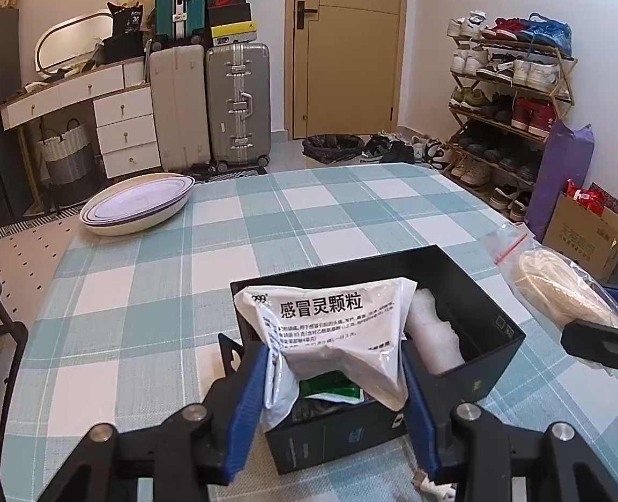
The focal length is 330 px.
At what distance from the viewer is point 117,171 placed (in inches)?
64.60

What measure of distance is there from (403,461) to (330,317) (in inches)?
5.36

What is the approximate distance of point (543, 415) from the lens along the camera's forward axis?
0.642 ft

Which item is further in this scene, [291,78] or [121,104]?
[291,78]

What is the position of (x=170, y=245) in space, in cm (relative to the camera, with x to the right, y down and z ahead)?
(-18.2, -0.9, 40.7)

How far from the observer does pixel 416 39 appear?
204.1 centimetres

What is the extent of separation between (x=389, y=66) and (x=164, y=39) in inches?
65.74

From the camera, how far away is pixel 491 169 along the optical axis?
1.632m

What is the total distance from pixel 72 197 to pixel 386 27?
2.441 metres

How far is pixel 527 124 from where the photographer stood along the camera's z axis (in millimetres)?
1161

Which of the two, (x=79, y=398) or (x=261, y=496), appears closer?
(x=261, y=496)

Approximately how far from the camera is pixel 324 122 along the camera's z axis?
2373mm

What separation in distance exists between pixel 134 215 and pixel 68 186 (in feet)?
5.506

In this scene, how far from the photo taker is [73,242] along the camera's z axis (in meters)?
0.416

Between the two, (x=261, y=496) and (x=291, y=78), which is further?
(x=291, y=78)

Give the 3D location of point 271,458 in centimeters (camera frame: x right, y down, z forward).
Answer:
(-2.8, 13.9, 18.9)

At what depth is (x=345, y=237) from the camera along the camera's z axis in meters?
0.423

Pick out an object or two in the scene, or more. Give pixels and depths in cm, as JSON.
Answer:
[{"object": "open black box", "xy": [490, 330], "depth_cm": 21.3}, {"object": "green packet", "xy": [329, 384], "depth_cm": 12.5}, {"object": "teal checked cloth", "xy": [163, 294], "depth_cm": 32.8}, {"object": "white medicine packet", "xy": [329, 330], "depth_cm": 12.8}, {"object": "white oval dish", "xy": [139, 215], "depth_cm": 40.3}]
